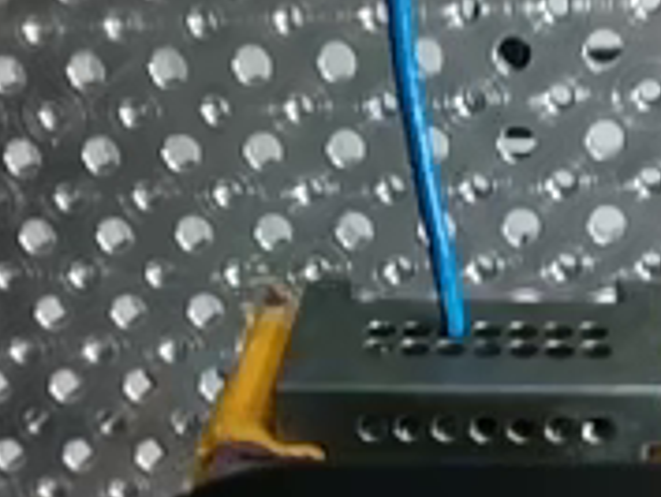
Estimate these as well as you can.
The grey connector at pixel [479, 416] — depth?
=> Somewhere near 0.110 m.
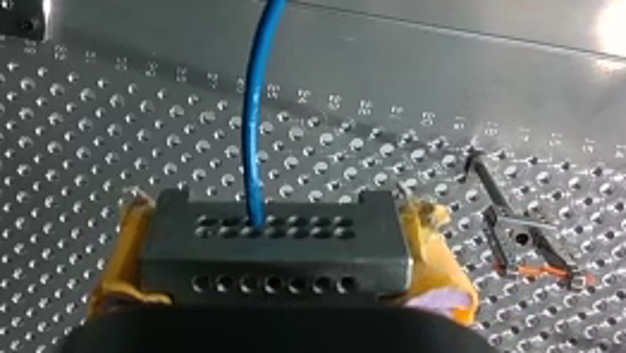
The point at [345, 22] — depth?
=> Somewhere near 0.464 m.
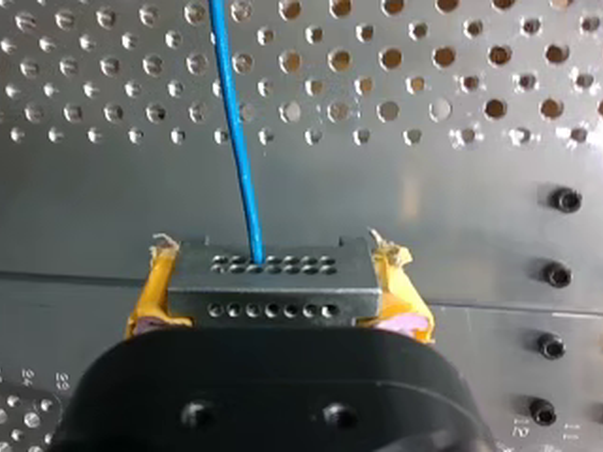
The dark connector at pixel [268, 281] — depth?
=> Somewhere near 0.113 m.
